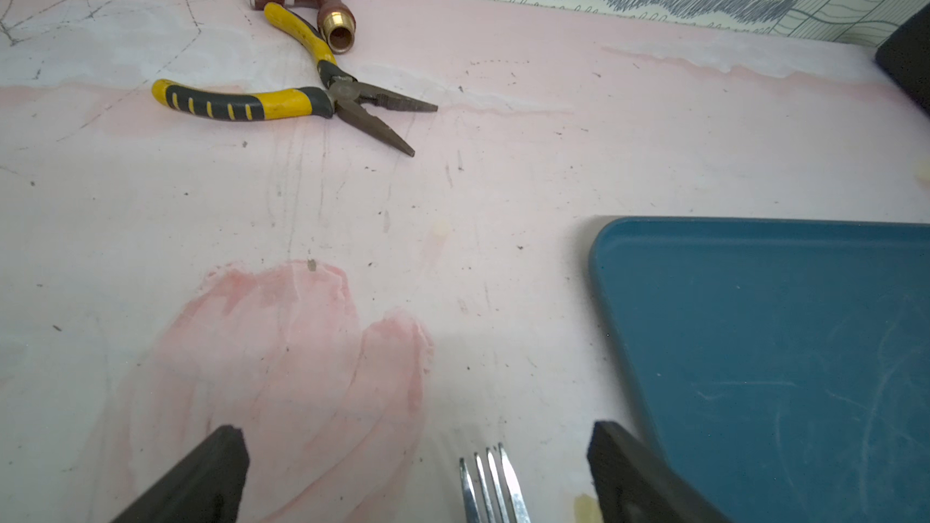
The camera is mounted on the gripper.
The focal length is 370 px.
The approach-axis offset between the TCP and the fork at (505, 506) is 14 mm.
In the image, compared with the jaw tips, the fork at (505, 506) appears lower.
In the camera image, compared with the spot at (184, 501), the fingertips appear higher.
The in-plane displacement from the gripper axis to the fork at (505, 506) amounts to 31 mm to the right and 52 mm down.
